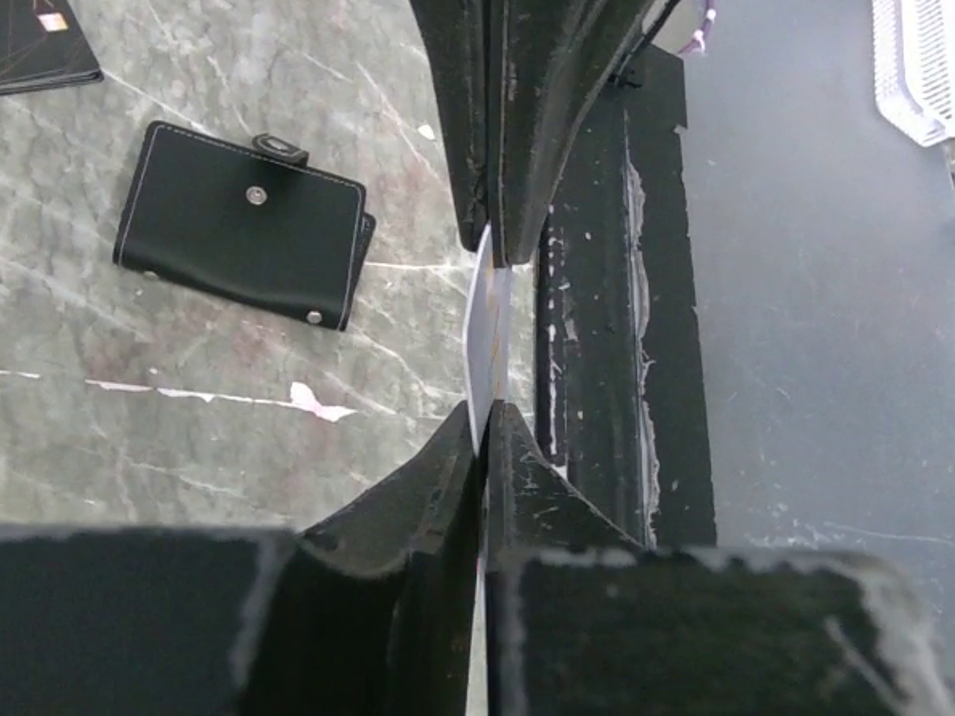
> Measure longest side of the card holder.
roughly 107 mm
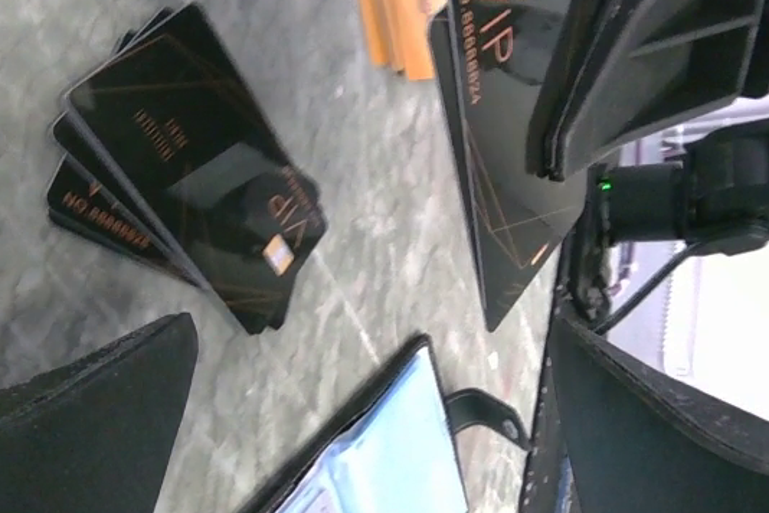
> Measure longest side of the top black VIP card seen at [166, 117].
roughly 91 mm
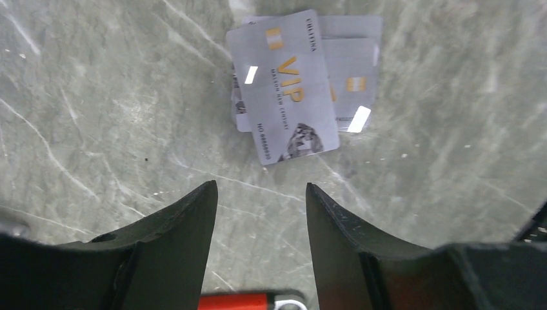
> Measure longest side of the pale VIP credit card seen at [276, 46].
roughly 85 mm
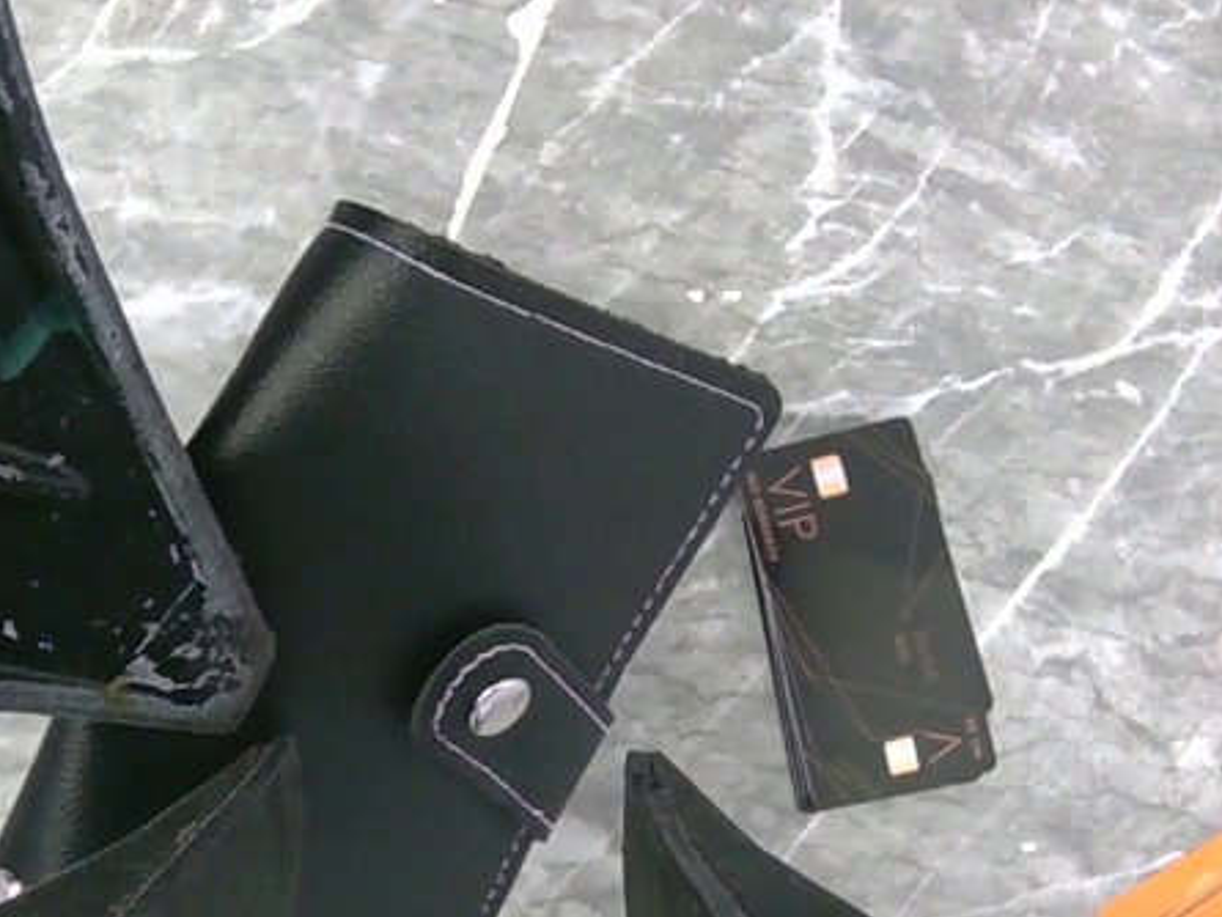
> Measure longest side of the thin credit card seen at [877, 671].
roughly 99 mm
